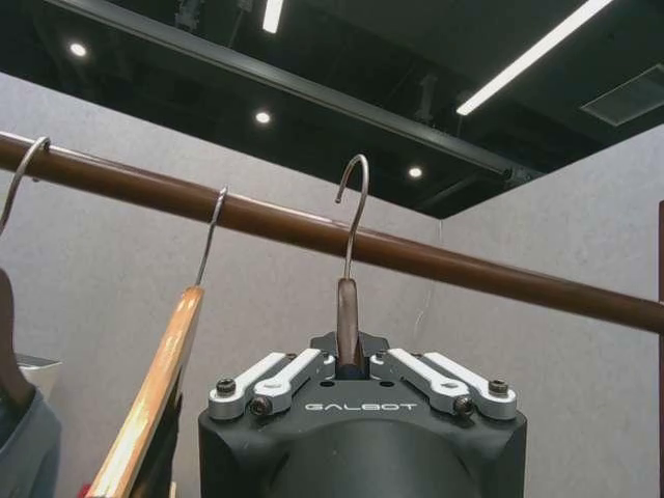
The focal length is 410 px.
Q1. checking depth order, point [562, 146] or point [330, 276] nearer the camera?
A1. Point [330, 276]

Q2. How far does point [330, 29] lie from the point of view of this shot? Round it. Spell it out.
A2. Three hundred ten centimetres

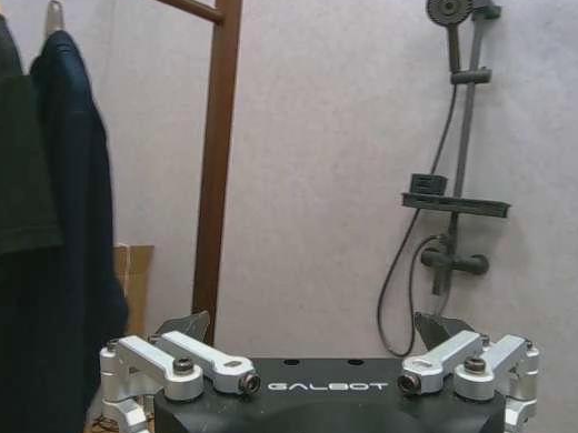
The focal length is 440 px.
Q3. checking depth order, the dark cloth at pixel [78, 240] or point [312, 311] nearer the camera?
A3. The dark cloth at pixel [78, 240]

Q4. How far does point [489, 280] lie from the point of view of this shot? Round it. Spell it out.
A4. One hundred twenty-three centimetres

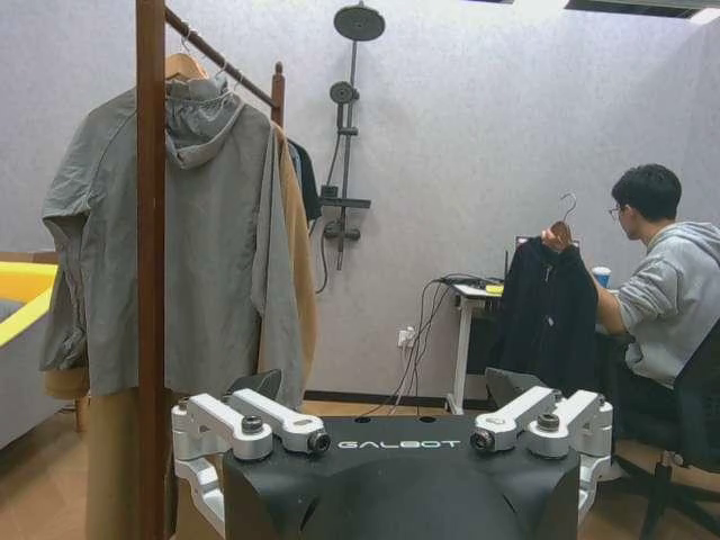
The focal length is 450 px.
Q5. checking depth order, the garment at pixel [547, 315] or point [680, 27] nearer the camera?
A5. The garment at pixel [547, 315]

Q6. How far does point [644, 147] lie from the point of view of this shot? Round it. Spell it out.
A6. Two hundred thirty-five centimetres

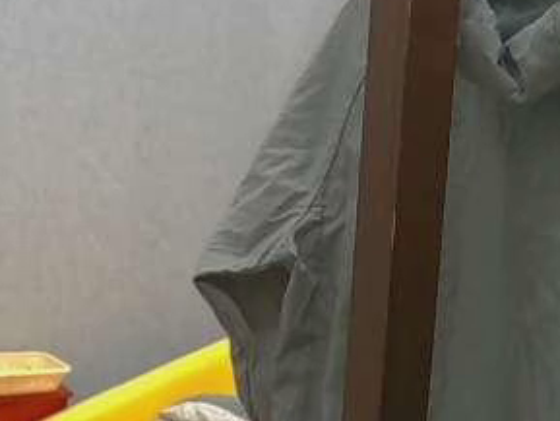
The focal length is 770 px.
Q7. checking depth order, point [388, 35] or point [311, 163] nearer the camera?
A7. Point [388, 35]

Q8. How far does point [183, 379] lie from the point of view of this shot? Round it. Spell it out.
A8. One hundred seventy-five centimetres

